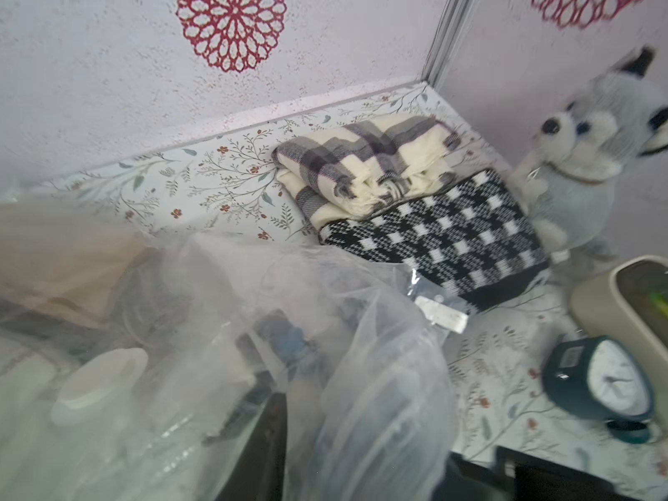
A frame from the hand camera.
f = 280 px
| depth of the spot at [324, 135] | 440 mm |
| farther object (the spot at [358, 127] | the spot at [433, 212]) | the spot at [358, 127] |
| the spot at [570, 227] vs the spot at [542, 81] nearer camera | the spot at [570, 227] |
| the spot at [494, 402] depth value | 340 mm |
| depth at the spot at [479, 26] | 578 mm |
